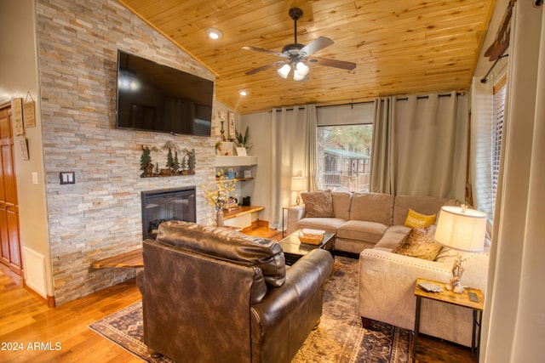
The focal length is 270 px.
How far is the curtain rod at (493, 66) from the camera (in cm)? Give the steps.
Endpoints: (507, 53), (481, 83)
Actual size ≈ 38.7 cm
Size in pixels = √((507 - 481)² + (83 - 53)²) = 40 px
Distance from the camera = focal length × actual size / size in pixels = 270 × 38.7 / 40 = 261.2 cm
